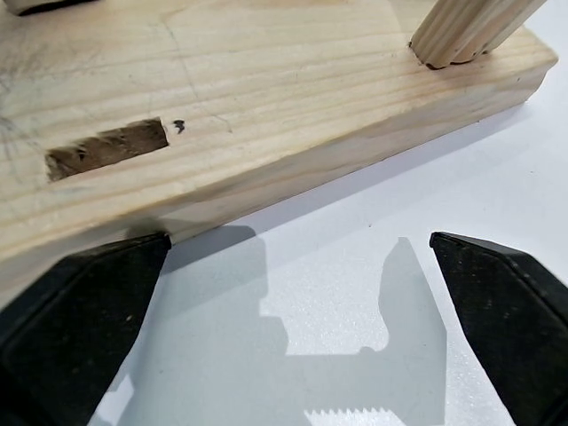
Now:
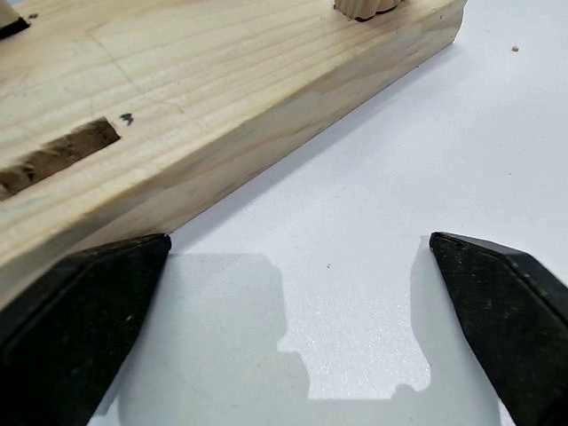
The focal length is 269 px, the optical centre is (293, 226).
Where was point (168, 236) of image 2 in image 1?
on the gripper
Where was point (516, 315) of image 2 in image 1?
on the gripper
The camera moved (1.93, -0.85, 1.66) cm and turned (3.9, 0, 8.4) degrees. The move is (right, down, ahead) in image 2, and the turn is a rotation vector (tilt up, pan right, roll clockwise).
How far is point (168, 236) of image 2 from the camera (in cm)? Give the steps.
In image 1: it moves with the camera, so can't triangulate
Depth ≈ 9.6 cm
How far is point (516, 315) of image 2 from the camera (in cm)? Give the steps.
In image 1: it moves with the camera, so can't triangulate
Depth ≈ 6.1 cm
